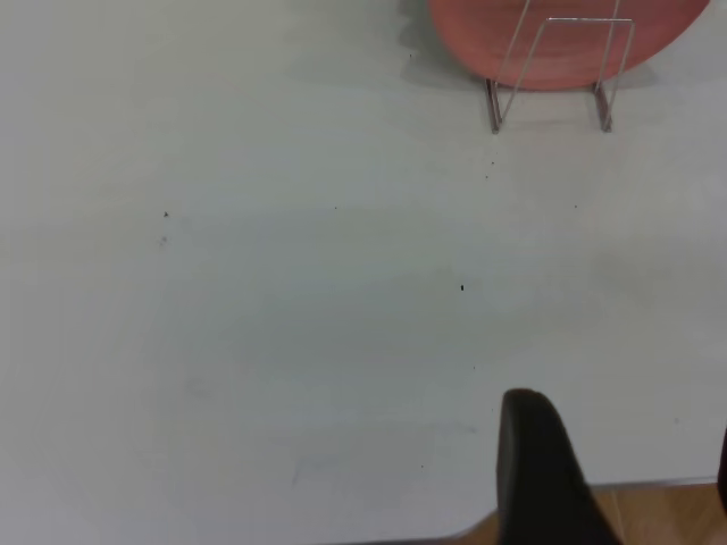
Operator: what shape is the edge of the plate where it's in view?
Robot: Its edge is curved, like part of a circle or oval.
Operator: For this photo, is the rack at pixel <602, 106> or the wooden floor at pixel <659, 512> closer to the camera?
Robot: wooden floor
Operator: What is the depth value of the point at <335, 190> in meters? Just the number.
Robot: 0.503
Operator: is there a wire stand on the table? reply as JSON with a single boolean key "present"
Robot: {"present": true}
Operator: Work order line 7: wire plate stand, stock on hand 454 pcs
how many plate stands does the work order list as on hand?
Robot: 454 pcs
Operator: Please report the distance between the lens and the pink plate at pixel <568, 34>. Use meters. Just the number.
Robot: 0.508
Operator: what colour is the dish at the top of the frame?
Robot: It's a pinkish red.
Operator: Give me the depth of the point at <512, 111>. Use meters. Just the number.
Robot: 0.534
